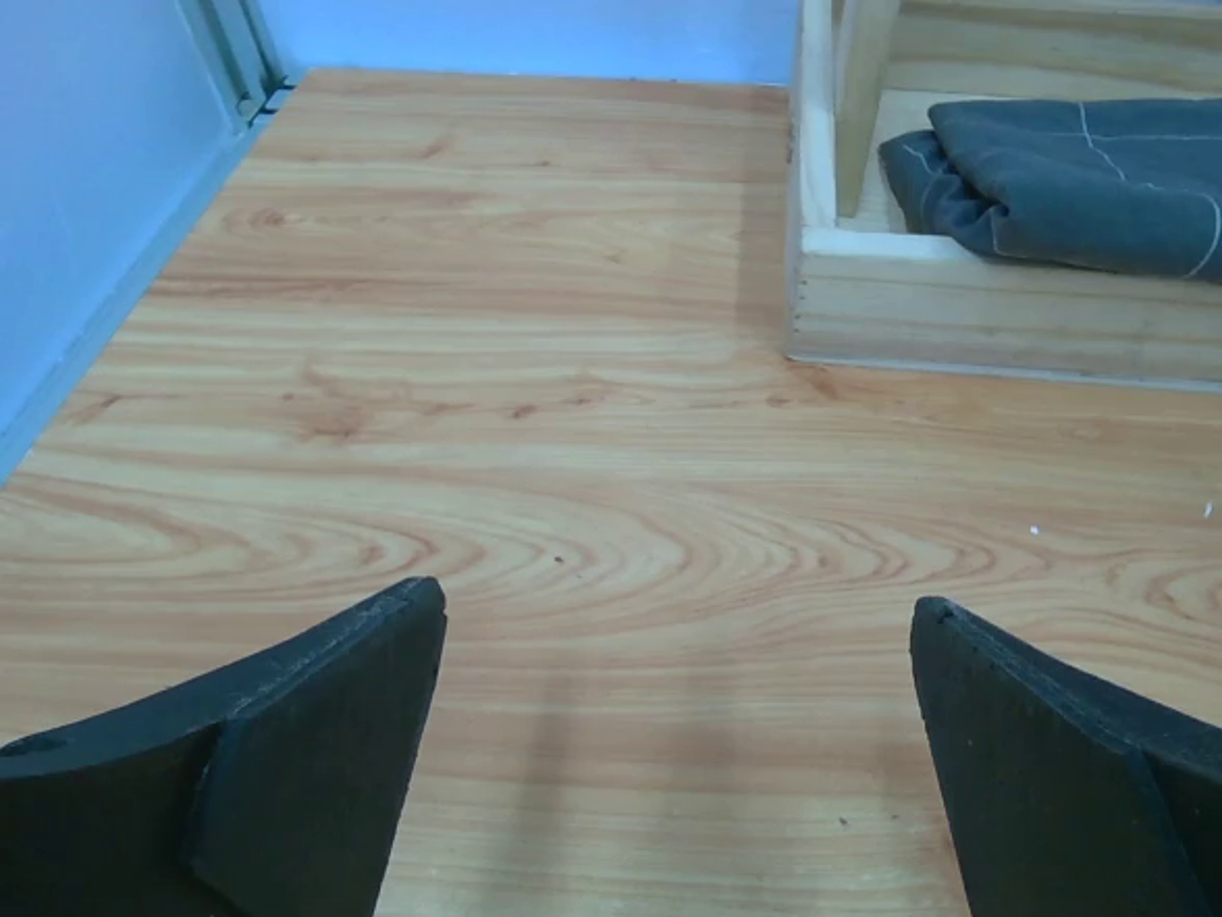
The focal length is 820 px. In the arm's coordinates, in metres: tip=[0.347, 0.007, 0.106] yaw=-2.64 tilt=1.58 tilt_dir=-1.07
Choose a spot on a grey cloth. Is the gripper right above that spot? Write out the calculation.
Grey cloth: at (1144, 208)
Where the gripper would land: (675, 796)
Gap right in the picture ≈ 0.145 m
Gap up in the picture ≈ 0.156 m
Picture right, in the arm's axes = (cos(yaw), sin(yaw)) = (cos(-2.64), sin(-2.64)) = (-0.877, -0.481)
Picture up, in the arm's axes = (-sin(yaw), cos(yaw)) = (0.481, -0.877)
Move = gap right × picture right + gap up × picture up = 0.145 × (-0.877, -0.481) + 0.156 × (0.481, -0.877) = (-0.052, -0.207) m
Target = tip + move = (0.347, 0.007) + (-0.052, -0.207) = (0.295, -0.200) m
Length of the move = √((-0.052)² + (-0.207)²) = 0.213 m
Lined up (within 0.02 m)? 0.213 ≥ 0.02, so no
